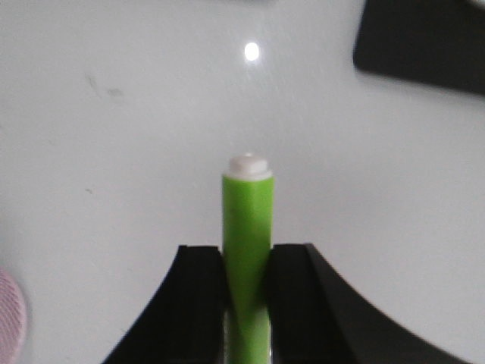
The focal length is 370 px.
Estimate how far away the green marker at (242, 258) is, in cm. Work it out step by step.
Physical size ≈ 1.2 cm
Edge pixels: (224, 258), (267, 258)
Apparent size = 267 - 224 = 43 px
Depth = focal length · physical size / apparent size = 370 · 1.2 / 43 = 10.3 cm
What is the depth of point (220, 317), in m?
0.086
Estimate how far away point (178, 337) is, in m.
0.078
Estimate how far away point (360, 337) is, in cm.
7.4
